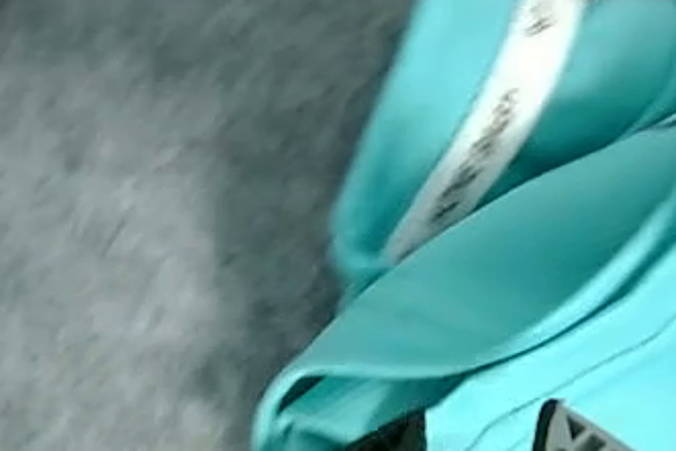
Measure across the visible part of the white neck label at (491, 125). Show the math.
True size ≈ 1.1 cm
Opposite edges: (466, 112), (524, 143)
Size in the image = √((524 − 466)² + (143 − 112)²) = 66 px
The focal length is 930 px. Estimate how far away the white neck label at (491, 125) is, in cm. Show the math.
Depth = focal length × true size ÷ size in the image = 930 × 1.1 ÷ 66 = 15.5 cm
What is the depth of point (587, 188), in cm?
14.2
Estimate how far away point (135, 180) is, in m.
0.172
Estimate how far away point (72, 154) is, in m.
0.171
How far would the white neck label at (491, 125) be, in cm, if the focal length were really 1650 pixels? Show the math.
Depth = focal length × true size ÷ size in the image = 1650 × 1.1 ÷ 66 = 27.5 cm
